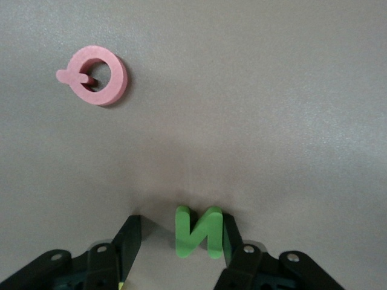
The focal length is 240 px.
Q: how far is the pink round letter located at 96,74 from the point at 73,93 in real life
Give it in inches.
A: 0.7 inches
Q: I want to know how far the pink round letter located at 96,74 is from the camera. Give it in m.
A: 0.137 metres
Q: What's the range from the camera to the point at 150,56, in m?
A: 0.136 metres
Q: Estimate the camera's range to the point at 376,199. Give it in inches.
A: 5.7 inches
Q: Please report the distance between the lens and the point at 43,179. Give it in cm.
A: 14.9 centimetres
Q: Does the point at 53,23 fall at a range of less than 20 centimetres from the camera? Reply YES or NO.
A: YES
